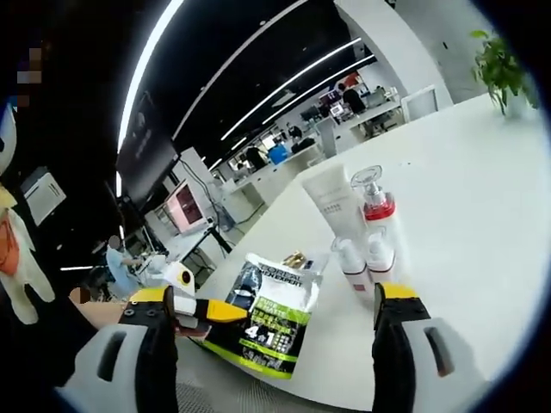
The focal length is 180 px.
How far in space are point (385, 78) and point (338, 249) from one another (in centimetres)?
605.9

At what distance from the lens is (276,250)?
0.53 m

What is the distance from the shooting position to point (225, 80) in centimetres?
284.3

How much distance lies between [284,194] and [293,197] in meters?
0.17

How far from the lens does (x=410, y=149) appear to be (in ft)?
1.69

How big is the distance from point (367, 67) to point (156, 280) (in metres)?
6.23

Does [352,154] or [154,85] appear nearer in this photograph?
[352,154]

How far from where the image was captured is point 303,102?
492.6 centimetres

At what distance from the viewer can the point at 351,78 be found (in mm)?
4050

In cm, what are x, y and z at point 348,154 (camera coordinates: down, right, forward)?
(-30.7, 43.5, 96.5)

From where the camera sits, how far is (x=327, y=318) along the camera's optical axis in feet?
0.77

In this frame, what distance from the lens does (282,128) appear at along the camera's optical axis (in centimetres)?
539.5

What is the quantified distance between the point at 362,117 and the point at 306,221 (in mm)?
2606

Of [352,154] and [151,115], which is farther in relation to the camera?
[352,154]

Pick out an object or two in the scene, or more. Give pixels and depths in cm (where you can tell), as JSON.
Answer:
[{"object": "potted plant", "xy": [501, 60]}, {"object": "white table", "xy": [465, 198]}, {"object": "white tube", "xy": [331, 202], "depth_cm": 21.8}, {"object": "red collar", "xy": [380, 217], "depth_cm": 17.7}]

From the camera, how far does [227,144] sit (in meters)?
5.40

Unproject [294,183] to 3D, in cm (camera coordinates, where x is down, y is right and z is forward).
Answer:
(-14.8, 13.1, 113.6)
